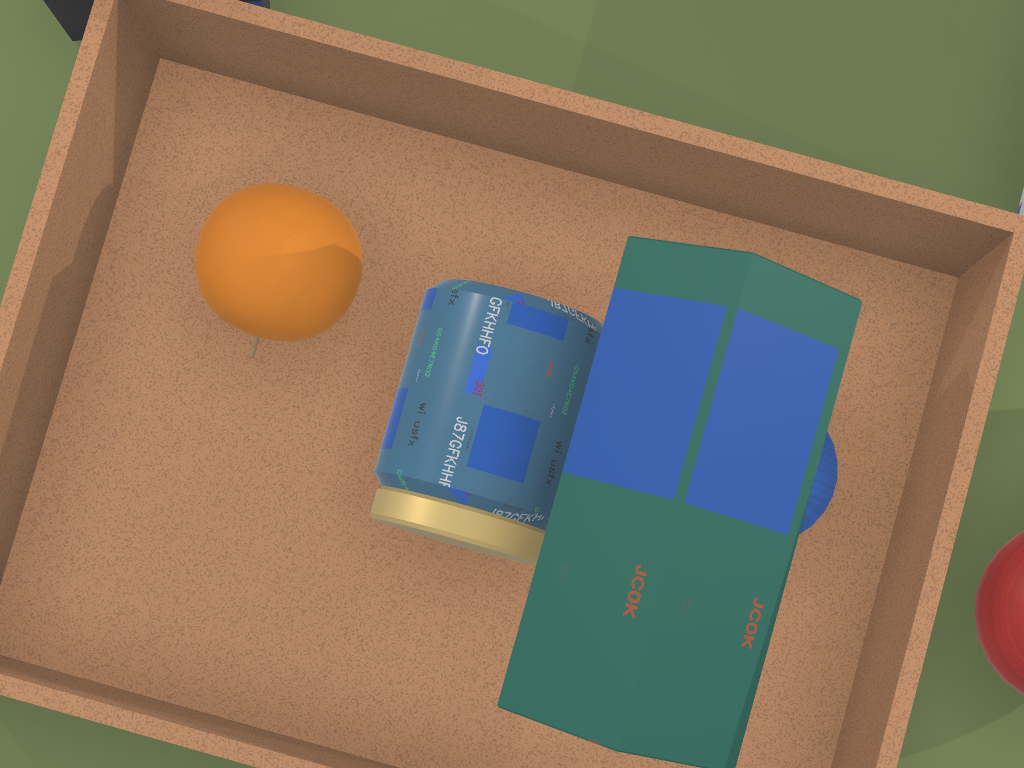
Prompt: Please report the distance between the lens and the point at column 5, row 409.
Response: 38.0 in

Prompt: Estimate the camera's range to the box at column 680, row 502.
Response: 35.6 in

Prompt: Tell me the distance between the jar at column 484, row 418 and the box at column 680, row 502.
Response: 4.2 in

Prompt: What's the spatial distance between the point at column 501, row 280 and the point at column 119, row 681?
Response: 9.9 in

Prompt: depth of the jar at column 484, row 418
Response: 38.2 in

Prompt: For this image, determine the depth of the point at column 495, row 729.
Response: 40.9 in

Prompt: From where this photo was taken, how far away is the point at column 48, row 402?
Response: 41.0 in

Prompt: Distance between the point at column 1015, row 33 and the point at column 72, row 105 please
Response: 17.3 in

